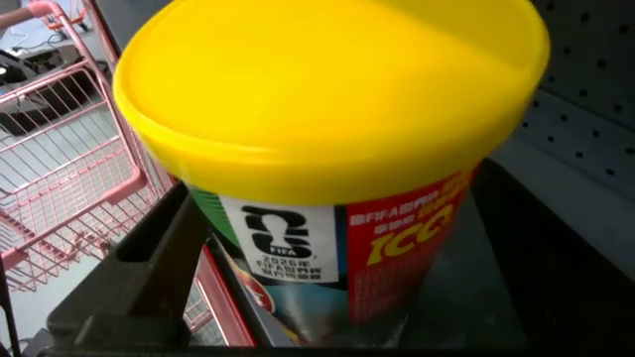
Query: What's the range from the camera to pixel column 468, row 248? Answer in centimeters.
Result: 23.0
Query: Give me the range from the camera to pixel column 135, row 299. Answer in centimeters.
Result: 6.8
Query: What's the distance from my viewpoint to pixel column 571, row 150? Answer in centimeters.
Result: 26.6
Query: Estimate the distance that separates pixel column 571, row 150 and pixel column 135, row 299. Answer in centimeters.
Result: 32.0
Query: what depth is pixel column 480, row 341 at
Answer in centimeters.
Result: 19.5
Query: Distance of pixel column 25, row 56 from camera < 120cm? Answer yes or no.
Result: No
